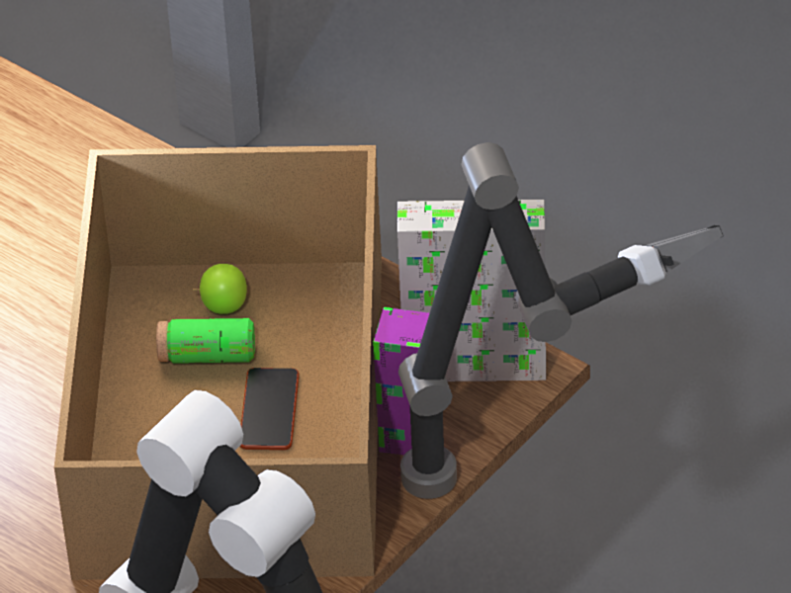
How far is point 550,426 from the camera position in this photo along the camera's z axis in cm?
558.8

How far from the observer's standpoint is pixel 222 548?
13.282ft

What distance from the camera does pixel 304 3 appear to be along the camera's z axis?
6.360 meters

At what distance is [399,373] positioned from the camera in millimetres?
4557

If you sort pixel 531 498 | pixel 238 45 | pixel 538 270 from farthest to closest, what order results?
pixel 238 45, pixel 531 498, pixel 538 270

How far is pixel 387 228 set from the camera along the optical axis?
19.449ft

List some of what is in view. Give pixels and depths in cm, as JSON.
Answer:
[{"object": "jar", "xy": [206, 340], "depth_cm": 480.3}]

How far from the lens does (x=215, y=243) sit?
4955 mm

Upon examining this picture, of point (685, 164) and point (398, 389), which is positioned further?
point (685, 164)

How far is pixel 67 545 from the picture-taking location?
4525 millimetres

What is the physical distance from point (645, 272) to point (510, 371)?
42.3cm

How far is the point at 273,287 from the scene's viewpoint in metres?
4.948

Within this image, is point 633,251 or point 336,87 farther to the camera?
point 336,87

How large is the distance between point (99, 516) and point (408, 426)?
17.90 inches

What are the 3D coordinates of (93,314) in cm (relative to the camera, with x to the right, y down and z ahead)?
(-41.6, 2.5, 477.0)

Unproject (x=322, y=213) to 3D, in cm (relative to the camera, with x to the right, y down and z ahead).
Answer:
(-10.3, -11.7, 491.1)

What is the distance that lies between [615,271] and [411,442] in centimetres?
39.1

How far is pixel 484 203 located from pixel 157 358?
737mm
